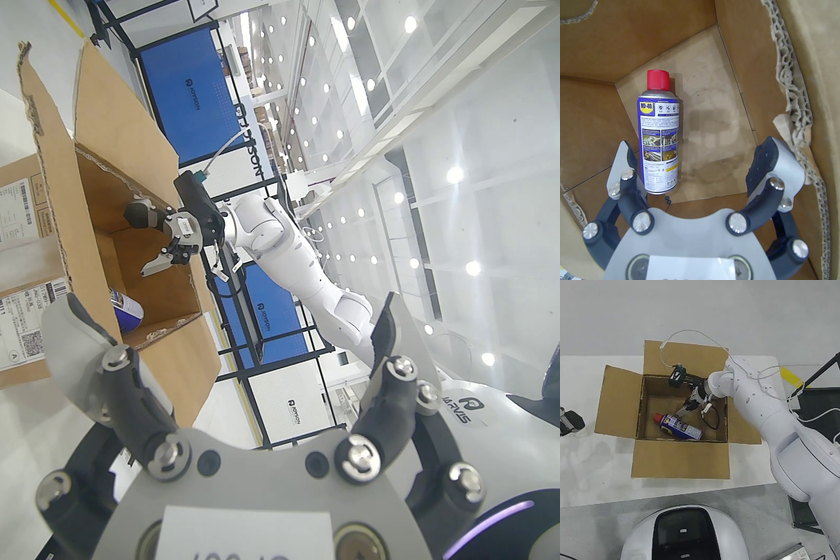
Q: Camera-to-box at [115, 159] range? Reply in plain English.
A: The scene depth at the box at [115, 159] is 0.31 m.
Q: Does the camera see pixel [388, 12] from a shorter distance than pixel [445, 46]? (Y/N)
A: N
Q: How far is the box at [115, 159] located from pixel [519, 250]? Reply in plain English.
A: The distance of the box at [115, 159] from pixel [519, 250] is about 3.68 m.
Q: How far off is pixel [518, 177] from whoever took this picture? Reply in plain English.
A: The distance from the camera to pixel [518, 177] is 2.49 m.
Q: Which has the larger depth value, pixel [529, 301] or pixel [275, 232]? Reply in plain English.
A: Of the two, pixel [529, 301] and pixel [275, 232], the farther is pixel [529, 301].
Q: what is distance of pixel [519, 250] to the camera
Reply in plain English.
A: Pixel [519, 250] sits 2.72 m from the camera.
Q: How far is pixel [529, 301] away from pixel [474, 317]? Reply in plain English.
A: The direct distance between pixel [529, 301] and pixel [474, 317] works out to 0.89 m.
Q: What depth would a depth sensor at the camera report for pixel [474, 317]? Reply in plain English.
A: Pixel [474, 317] lies at roughly 3.60 m from the camera.
